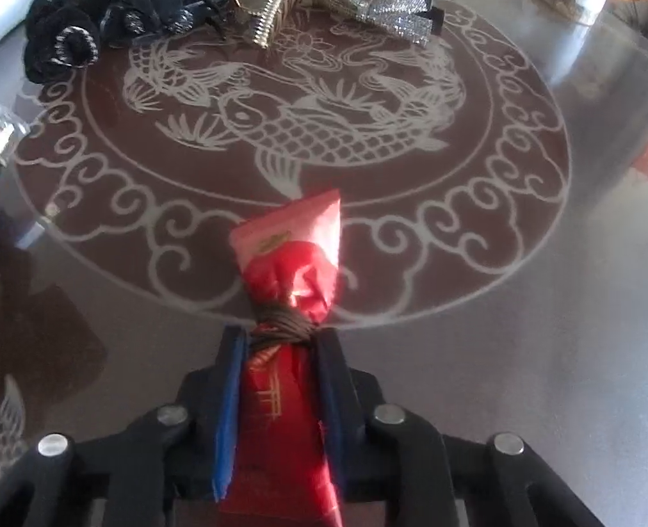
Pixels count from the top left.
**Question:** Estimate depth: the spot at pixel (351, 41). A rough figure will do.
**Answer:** About 22 centimetres

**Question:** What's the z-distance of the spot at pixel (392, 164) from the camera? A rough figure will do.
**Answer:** About 18 centimetres

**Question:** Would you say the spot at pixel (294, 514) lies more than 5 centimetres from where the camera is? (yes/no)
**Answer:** Yes

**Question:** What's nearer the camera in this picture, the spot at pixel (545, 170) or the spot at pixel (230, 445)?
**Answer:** The spot at pixel (230, 445)

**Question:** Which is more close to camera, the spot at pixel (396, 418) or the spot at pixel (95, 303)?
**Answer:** The spot at pixel (396, 418)

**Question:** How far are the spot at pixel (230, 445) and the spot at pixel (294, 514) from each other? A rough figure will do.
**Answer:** About 3 centimetres

